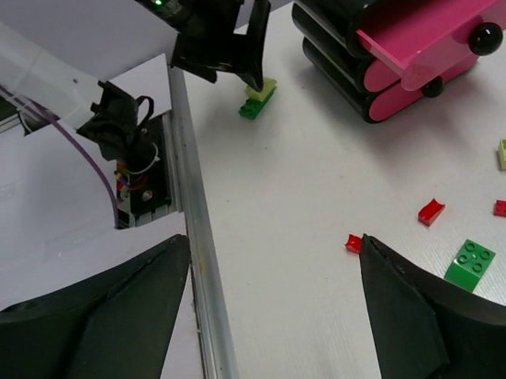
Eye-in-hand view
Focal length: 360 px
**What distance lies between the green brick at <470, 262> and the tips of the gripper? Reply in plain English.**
From the end effector fingertips to the green brick at <470, 262> it is 0.305m.

